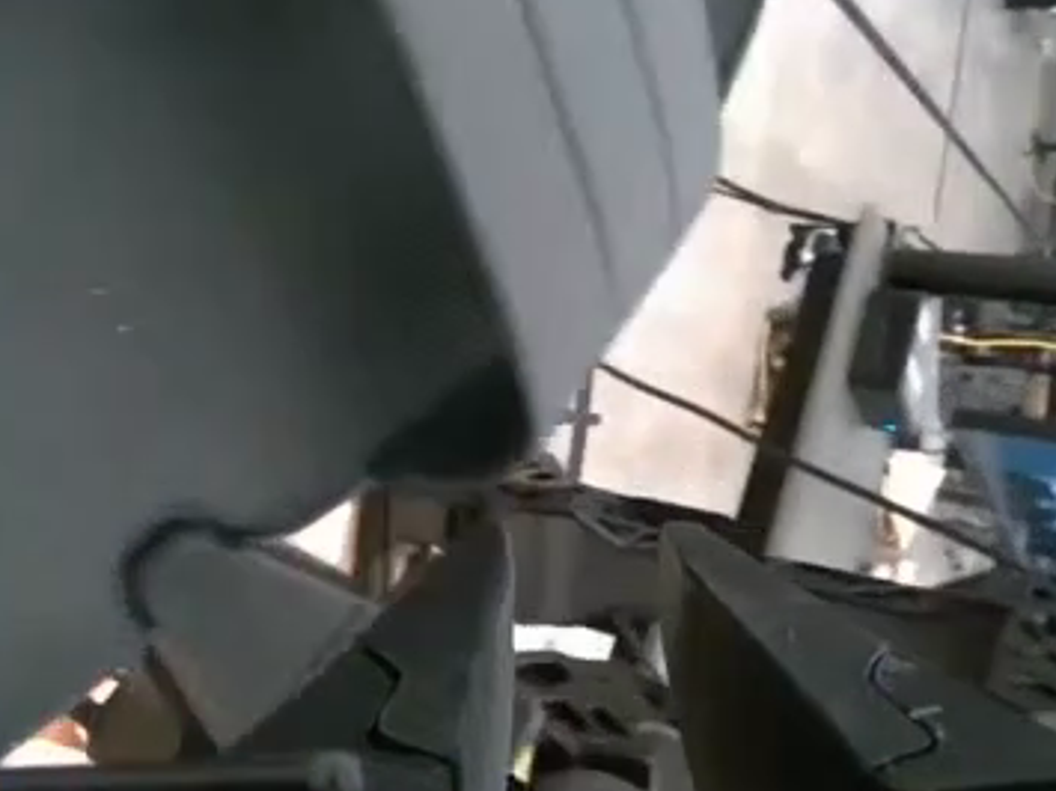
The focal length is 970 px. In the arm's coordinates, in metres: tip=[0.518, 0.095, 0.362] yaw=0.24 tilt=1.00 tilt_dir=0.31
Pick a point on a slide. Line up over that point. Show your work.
Slide: pixel (138, 200)
Where the gripper would land: (255, 463)
Gap right in the picture: about -0.011 m
Gap up in the picture: about 0.038 m
Picture right, in the arm's axes = (cos(yaw), sin(yaw)) = (cos(0.24), sin(0.24)) = (0.971, 0.238)
Picture up, in the arm's axes = (-sin(yaw), cos(yaw)) = (-0.238, 0.971)
Move = gap right * picture right + gap up * picture up = -0.011 * (0.971, 0.238) + 0.038 * (-0.238, 0.971) = (-0.020, 0.034) m
New position = tip + move = (0.518, 0.095) + (-0.020, 0.034) = (0.498, 0.129) m
Distance to move = sqrt((-0.020)^2 + 0.034^2) = 0.039 m
Lined up before moving (within 0.02 m)? 0.039 >= 0.02, so no
